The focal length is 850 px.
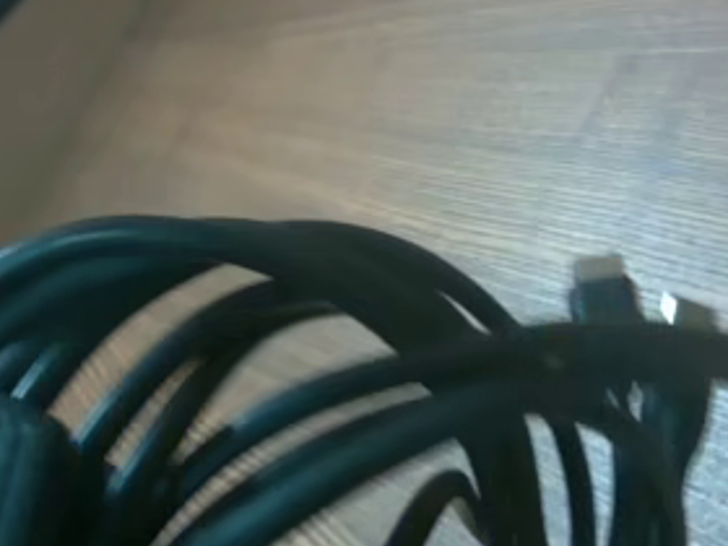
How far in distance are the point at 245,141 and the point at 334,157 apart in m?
0.103

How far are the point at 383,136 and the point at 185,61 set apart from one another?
0.997ft

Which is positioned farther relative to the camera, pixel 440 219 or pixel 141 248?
pixel 440 219

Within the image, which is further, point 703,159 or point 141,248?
point 703,159

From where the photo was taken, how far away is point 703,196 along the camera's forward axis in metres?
0.286

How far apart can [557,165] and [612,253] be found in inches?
2.17

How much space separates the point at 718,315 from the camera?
0.262m

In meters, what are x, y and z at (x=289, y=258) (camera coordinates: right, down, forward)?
(-0.007, -0.001, 0.083)

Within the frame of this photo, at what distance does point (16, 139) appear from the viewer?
2.609 ft

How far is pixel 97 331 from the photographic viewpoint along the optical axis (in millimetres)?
81

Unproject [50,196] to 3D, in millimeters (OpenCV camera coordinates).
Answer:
(-283, -69, 763)

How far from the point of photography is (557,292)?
1.020ft

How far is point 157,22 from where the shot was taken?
779 mm

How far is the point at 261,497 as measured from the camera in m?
0.070

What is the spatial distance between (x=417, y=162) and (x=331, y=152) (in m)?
0.073

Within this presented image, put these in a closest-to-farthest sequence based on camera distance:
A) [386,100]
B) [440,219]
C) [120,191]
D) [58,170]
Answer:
[440,219] → [386,100] → [120,191] → [58,170]

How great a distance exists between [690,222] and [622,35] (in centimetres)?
10.3

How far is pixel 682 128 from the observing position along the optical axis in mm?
306

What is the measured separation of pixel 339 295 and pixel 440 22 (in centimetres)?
39.1

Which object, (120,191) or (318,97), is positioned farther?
(120,191)

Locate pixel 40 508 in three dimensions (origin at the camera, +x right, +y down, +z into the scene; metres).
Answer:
(-0.023, 0.017, 0.060)

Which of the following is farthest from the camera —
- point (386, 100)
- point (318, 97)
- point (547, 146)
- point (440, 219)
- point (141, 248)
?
point (318, 97)

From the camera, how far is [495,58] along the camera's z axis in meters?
0.403
